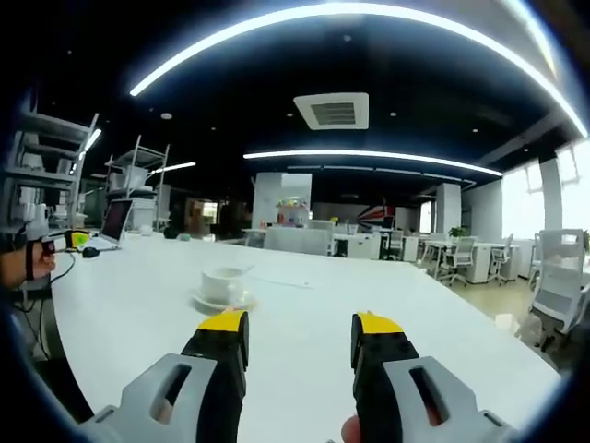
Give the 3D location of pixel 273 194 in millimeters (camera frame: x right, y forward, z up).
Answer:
(-747, 5577, 835)

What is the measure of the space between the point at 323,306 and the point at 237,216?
527.5 cm

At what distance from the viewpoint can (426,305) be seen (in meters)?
0.380

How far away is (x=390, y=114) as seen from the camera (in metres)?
2.310

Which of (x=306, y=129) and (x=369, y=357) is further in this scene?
(x=306, y=129)

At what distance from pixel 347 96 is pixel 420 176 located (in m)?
3.997

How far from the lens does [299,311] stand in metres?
0.377

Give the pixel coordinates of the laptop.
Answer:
(117, 221)

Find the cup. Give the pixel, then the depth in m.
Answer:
[224, 282], 0.339 m

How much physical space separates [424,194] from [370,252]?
10.877 ft

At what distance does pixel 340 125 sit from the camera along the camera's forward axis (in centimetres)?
267.8

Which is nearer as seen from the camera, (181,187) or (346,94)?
(346,94)

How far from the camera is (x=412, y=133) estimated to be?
264.4cm

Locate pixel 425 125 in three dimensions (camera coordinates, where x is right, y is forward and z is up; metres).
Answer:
(1.990, 2.298, 1.544)

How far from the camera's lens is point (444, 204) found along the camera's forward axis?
4.638 m

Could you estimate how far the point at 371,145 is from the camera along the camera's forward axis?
341.5 cm

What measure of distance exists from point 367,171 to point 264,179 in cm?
299.6

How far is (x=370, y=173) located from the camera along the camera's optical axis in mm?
5047
